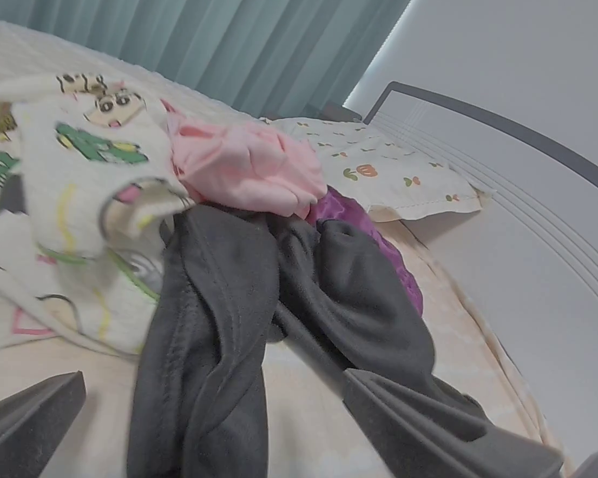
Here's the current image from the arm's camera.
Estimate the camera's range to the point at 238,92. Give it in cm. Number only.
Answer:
132.1
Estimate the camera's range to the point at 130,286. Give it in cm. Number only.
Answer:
9.6
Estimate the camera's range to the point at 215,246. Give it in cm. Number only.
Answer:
13.2
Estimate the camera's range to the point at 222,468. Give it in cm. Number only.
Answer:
9.2
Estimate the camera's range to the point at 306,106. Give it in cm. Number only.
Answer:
150.8
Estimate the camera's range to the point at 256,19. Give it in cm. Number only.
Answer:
113.0
